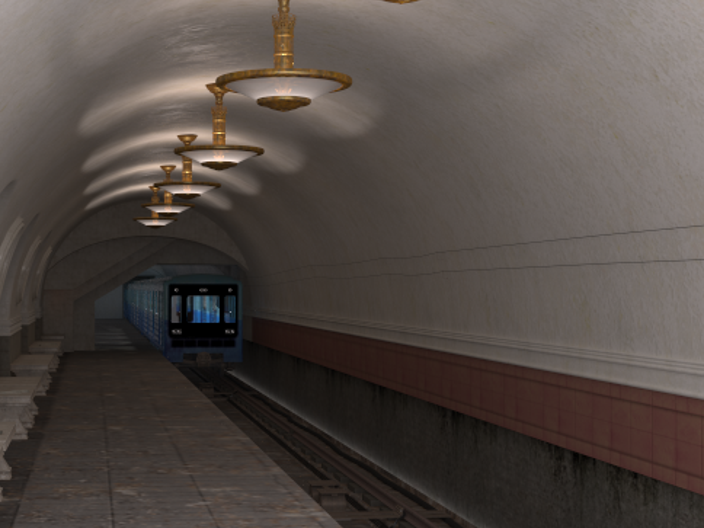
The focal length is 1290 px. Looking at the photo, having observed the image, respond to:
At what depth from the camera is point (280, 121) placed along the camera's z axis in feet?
53.8

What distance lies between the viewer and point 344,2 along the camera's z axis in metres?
10.1

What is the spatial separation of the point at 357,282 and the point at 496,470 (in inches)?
270

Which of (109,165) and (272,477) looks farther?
(109,165)

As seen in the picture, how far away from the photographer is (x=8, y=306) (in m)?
20.2

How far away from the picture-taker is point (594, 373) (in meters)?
11.2

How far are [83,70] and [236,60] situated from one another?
2.56m

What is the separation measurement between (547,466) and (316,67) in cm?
448

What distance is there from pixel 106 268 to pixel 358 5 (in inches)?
970

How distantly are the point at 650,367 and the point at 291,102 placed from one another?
11.2 feet

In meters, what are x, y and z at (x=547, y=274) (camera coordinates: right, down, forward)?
(1.80, 0.10, 12.13)

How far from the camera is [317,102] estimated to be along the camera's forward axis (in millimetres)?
14430

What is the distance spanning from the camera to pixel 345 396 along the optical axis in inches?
884

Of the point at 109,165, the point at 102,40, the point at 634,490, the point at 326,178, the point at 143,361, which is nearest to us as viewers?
the point at 102,40

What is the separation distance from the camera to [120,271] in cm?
3456

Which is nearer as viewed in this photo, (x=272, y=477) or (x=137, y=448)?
(x=272, y=477)

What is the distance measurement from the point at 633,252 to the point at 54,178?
9071mm

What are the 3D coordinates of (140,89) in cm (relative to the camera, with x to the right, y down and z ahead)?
(-223, -184, 1346)

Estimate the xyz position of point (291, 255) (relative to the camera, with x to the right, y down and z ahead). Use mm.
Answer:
(-1221, -176, 25987)

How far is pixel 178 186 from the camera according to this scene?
61.2 ft

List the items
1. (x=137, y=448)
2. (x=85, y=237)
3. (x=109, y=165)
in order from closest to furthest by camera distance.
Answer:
1. (x=137, y=448)
2. (x=109, y=165)
3. (x=85, y=237)

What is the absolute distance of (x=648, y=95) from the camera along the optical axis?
8659mm

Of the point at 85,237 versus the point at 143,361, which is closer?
the point at 143,361
